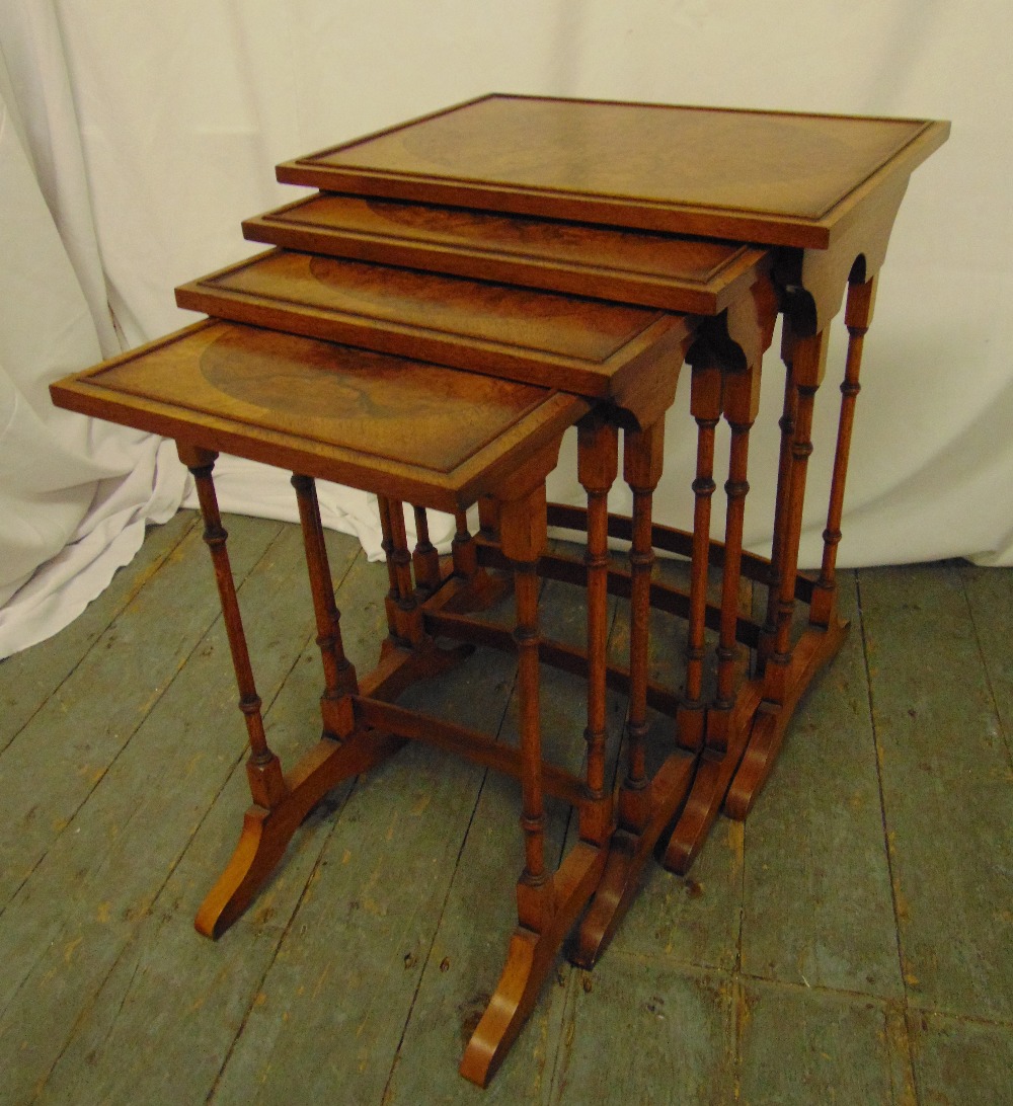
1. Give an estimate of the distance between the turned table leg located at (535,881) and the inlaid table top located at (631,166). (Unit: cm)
approximately 56.4 cm
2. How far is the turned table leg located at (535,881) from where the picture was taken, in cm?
approximately 131.7 cm
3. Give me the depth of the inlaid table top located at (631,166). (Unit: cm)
approximately 134.8 cm
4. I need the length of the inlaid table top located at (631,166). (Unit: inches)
approximately 19.7 in
